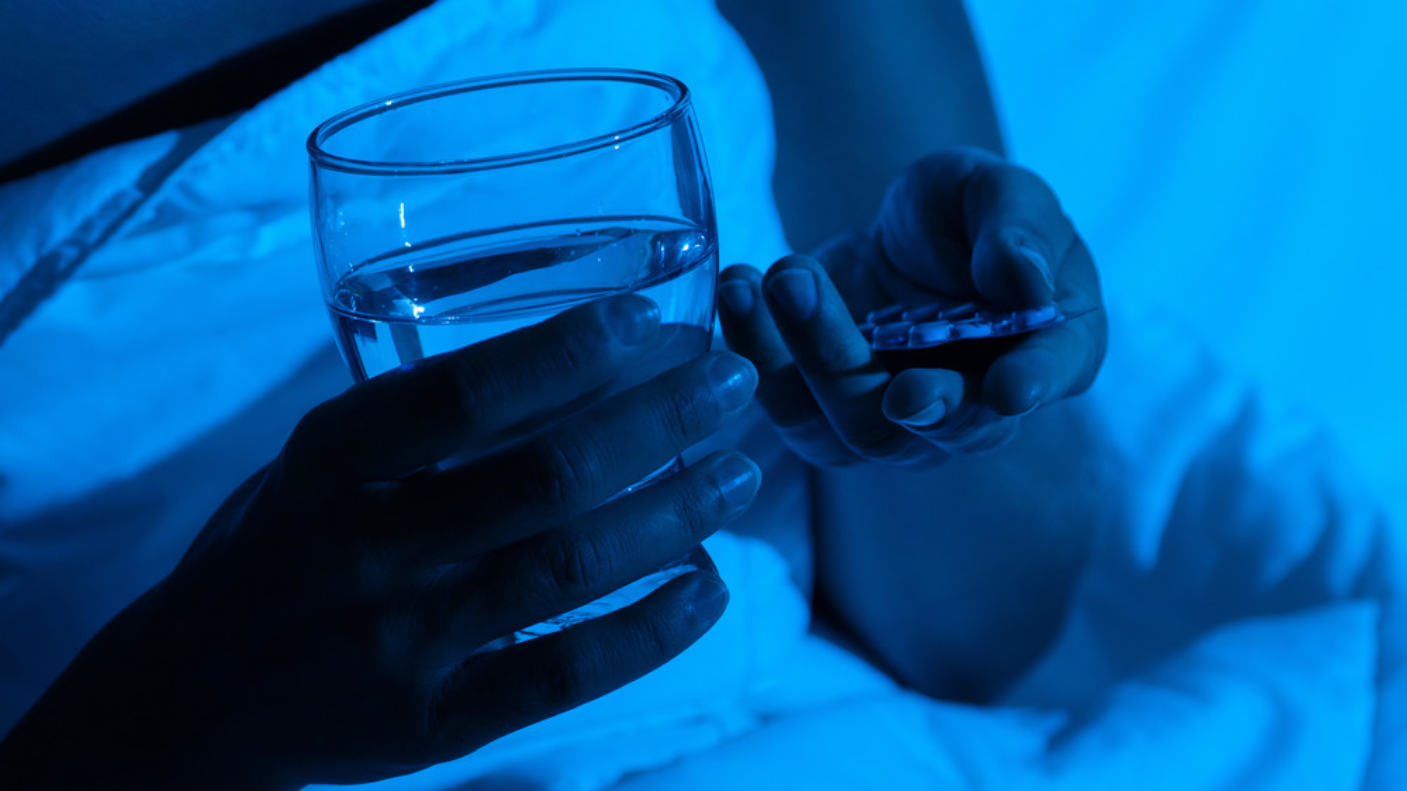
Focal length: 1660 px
<question>What is the direct line distance between the blister pack located at 953,323 and the glass rim located at 493,83?</question>
<answer>approx. 12.4 cm</answer>
<question>please estimate depth for the glass rim</question>
<answer>approx. 36.2 cm</answer>
<question>how far the spot at pixel 939,200 from the spot at pixel 69,183</question>
<answer>approx. 24.8 cm</answer>
<question>When you look at this photo, can you tell me which of the two, the spot at pixel 939,200 or the blister pack, is positioned farther away from the camera that took it?</question>
<answer>the spot at pixel 939,200</answer>
<question>Give me the range from the camera to the spot at pixel 497,504.</question>
<answer>approx. 32.3 cm</answer>
